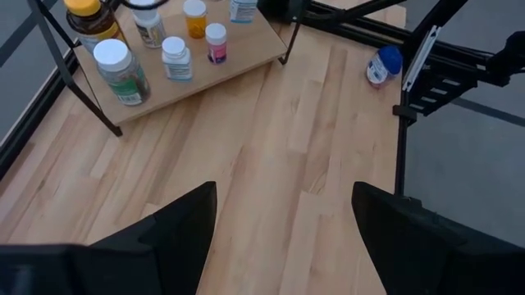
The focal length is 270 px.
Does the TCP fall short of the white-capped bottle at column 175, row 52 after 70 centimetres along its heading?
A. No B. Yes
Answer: A. No
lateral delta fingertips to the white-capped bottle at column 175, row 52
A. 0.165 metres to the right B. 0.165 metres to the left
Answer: B. 0.165 metres to the left
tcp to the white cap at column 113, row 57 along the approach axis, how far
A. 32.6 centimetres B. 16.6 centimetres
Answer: A. 32.6 centimetres
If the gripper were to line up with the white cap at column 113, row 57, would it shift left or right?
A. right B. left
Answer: B. left
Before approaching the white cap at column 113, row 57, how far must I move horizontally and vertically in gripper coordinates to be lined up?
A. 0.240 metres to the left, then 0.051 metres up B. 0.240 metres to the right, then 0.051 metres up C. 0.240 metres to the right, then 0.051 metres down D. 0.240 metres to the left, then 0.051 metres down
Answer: A. 0.240 metres to the left, then 0.051 metres up
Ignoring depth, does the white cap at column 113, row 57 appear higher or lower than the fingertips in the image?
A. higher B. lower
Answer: A. higher
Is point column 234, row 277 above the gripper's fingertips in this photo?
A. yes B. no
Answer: B. no
